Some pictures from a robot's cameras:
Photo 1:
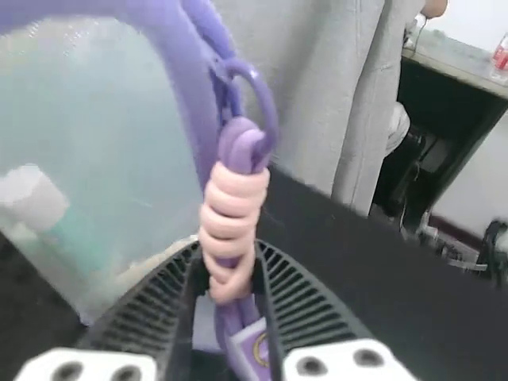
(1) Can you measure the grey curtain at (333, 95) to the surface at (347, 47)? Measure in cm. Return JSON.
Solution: {"answer_cm": 6.3}
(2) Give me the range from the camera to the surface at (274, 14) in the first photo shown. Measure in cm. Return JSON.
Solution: {"answer_cm": 44.5}
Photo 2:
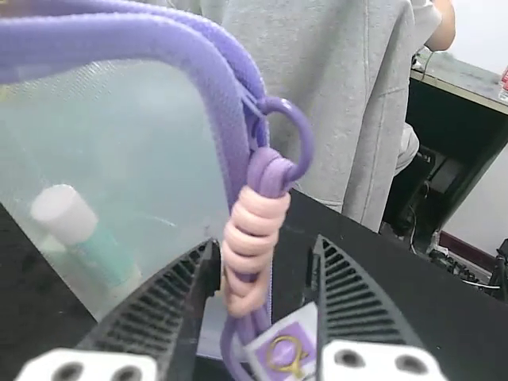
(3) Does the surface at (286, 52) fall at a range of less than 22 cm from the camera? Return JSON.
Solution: {"answer": false}
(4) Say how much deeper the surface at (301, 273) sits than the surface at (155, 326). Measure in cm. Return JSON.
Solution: {"answer_cm": 23.2}
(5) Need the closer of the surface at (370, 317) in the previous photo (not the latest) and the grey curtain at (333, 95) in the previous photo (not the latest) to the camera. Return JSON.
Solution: {"answer": "surface at (370, 317) in the previous photo (not the latest)"}
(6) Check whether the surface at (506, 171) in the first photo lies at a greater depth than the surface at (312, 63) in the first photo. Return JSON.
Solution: {"answer": true}
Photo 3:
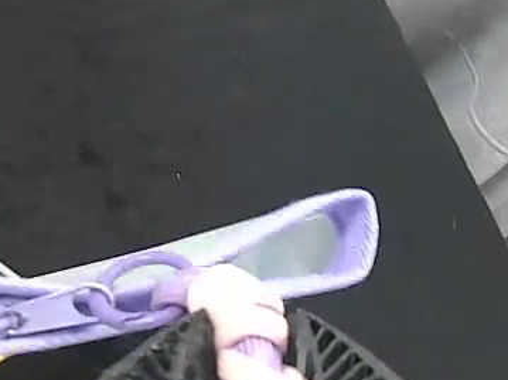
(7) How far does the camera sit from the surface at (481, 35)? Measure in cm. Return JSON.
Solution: {"answer_cm": 58.0}
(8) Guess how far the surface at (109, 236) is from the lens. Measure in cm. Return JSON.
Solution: {"answer_cm": 36.8}
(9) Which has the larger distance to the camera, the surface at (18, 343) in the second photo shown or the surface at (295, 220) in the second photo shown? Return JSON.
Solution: {"answer": "surface at (295, 220) in the second photo shown"}
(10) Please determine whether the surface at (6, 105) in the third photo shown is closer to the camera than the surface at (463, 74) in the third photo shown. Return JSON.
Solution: {"answer": true}
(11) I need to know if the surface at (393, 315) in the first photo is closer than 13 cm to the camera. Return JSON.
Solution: {"answer": false}
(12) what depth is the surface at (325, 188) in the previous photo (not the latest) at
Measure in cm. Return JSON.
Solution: {"answer_cm": 55.5}
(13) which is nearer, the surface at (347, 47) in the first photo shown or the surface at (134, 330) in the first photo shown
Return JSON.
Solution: {"answer": "surface at (134, 330) in the first photo shown"}
